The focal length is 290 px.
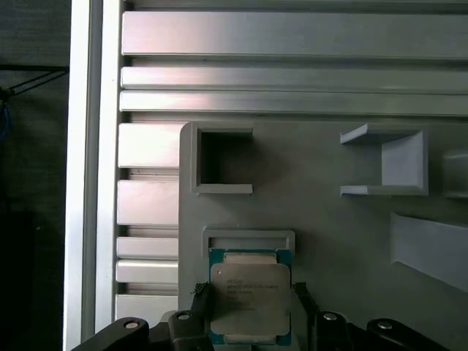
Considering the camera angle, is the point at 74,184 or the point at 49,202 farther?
the point at 49,202

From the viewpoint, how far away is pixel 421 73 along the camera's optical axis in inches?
7.85

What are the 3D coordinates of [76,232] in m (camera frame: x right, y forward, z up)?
(-0.110, 0.202, -0.038)

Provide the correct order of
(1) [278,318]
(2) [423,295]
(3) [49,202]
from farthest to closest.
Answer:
(3) [49,202] > (2) [423,295] > (1) [278,318]

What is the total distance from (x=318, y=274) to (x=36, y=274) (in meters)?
1.182

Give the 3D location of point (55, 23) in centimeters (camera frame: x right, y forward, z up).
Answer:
(-67.1, 108.6, 58.6)

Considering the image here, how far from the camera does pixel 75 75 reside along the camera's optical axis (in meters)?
0.204

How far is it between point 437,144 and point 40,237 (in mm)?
1220

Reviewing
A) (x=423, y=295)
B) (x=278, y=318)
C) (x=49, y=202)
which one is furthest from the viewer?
(x=49, y=202)

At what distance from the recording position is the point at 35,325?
3.412ft

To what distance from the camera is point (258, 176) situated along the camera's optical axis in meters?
0.194

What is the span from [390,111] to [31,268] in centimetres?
124.4

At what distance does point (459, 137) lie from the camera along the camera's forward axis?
19.3 cm

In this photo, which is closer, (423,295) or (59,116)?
(423,295)

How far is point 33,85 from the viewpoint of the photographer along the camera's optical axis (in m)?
0.996

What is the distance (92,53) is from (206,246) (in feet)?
0.518

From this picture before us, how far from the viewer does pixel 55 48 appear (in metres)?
1.082

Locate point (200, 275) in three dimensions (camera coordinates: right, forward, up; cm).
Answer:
(-2.2, 19.2, -6.5)

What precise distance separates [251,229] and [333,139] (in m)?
0.081

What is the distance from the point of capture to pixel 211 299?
0.148 metres

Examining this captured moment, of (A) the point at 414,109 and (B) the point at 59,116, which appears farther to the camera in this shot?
(B) the point at 59,116

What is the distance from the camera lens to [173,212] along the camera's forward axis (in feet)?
0.661
